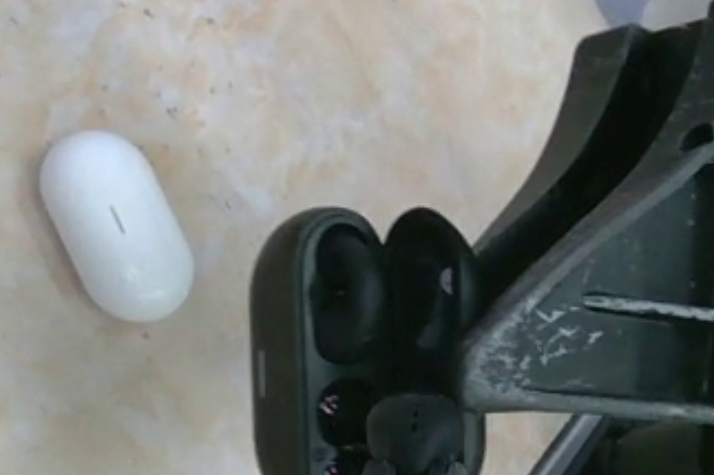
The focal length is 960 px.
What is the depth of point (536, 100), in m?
0.549
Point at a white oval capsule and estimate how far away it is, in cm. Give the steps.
Position in the image: (111, 217)
Opposite edges: (71, 136), (162, 317)
Size in the image = √((162 − 71)² + (317 − 136)²) = 203 px
True size ≈ 6.7 cm
Depth = focal length × true size / size in the image = 960 × 6.7 / 203 = 31.7 cm
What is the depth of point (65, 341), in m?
0.316
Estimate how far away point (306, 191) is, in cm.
40.7
